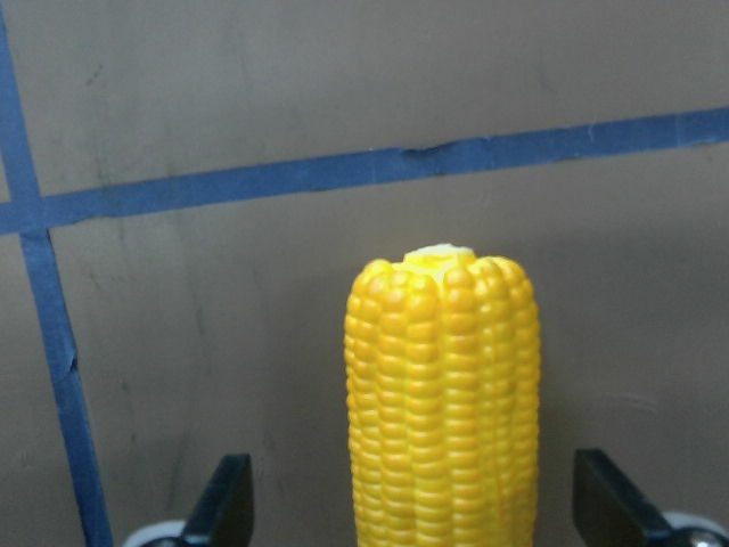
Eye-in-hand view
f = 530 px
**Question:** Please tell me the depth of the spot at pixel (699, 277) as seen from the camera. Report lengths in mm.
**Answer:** 161 mm

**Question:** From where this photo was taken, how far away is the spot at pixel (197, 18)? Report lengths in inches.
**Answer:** 6.3 in

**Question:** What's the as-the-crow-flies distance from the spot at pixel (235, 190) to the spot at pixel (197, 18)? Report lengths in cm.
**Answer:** 5.2 cm

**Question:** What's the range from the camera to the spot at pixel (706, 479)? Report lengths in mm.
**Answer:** 169 mm

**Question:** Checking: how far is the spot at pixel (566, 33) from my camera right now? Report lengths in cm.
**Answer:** 15.4 cm

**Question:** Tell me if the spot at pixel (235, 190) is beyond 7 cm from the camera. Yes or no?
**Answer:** yes

